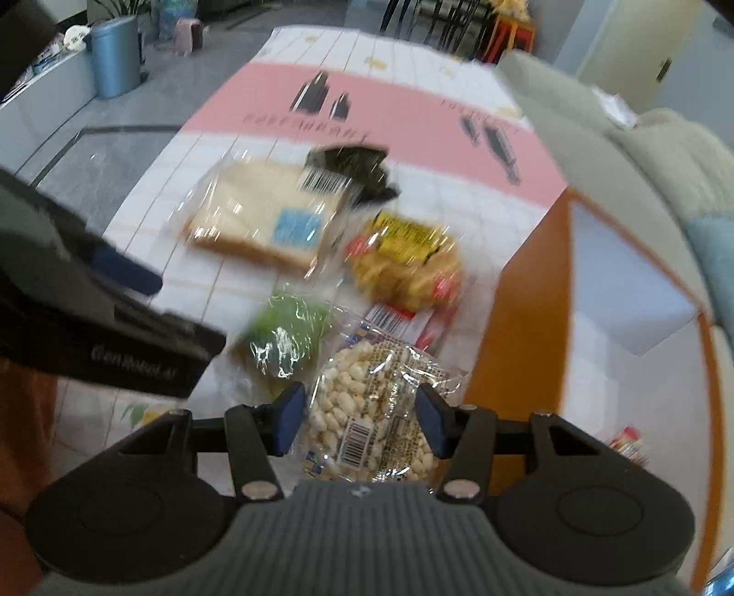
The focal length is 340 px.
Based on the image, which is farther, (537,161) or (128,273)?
(537,161)

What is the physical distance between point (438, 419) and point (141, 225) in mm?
296

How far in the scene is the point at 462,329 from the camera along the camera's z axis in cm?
27.0

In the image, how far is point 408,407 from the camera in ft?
0.46

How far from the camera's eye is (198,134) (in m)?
0.34

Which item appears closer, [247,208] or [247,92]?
[247,208]

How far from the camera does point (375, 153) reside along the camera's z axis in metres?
0.32

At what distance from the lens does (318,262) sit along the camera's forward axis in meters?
0.25

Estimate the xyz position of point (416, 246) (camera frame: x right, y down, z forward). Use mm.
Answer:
(40, -48, 259)

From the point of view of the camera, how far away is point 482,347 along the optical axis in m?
0.26

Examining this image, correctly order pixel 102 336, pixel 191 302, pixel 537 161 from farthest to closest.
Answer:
pixel 537 161 > pixel 191 302 > pixel 102 336

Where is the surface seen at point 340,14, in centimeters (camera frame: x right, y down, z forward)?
(-24.3, -290.4, 244.5)

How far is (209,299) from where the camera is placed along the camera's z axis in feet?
0.77

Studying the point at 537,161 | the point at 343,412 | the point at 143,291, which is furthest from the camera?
the point at 537,161

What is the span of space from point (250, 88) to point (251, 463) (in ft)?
1.75

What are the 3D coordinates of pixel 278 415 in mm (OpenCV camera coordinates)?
(-25, 30, 93)

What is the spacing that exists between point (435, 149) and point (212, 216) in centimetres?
30.4

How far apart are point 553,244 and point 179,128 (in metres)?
1.24

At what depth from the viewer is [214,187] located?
0.26 meters

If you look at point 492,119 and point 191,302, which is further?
point 492,119

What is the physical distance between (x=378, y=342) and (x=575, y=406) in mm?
219

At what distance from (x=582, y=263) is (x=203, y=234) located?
12.70 inches

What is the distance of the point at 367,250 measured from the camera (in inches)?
9.79
